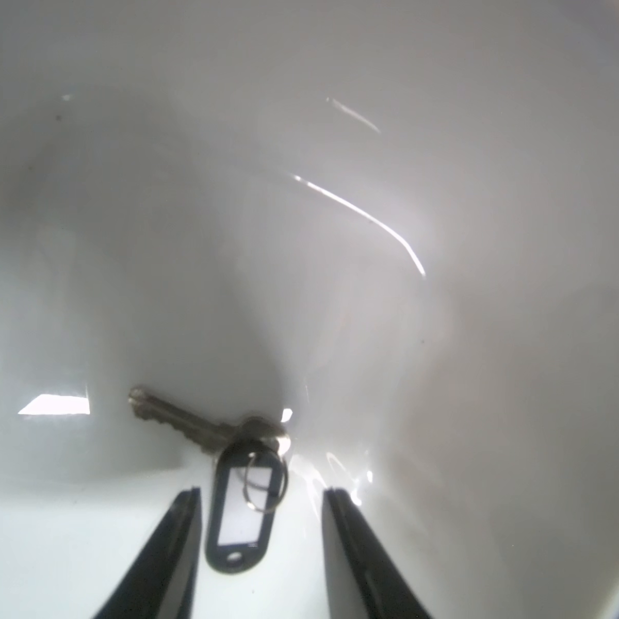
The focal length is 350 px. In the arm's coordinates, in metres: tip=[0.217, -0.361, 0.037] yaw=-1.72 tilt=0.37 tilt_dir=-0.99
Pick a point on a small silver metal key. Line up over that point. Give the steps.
Small silver metal key: pixel (213, 437)
Spot straight below the gripper: (257, 461)
Gap right in the image ≈ -0.014 m
Gap up in the image ≈ 0.009 m
Image right, in the arm's axes = (cos(yaw), sin(yaw)) = (cos(-1.72), sin(-1.72)) = (-0.149, -0.989)
Image up, in the arm's axes = (-sin(yaw), cos(yaw)) = (0.989, -0.149)
Move = gap right × image right + gap up × image up = -0.014 × (-0.149, -0.989) + 0.009 × (0.989, -0.149) = (0.011, 0.013) m
Target = tip + move = (0.217, -0.361) + (0.011, 0.013) = (0.228, -0.348) m
Length of the move = √(0.011² + 0.013²) = 0.017 m
Lined up already (within 0.02 m)? 0.017 < 0.02, so yes
